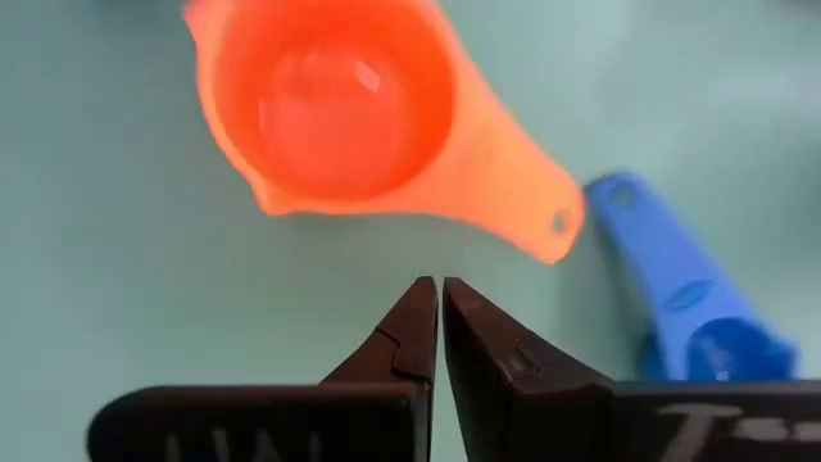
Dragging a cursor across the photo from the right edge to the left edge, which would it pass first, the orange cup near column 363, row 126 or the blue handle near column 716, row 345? the blue handle
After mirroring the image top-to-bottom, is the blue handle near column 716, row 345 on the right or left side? right
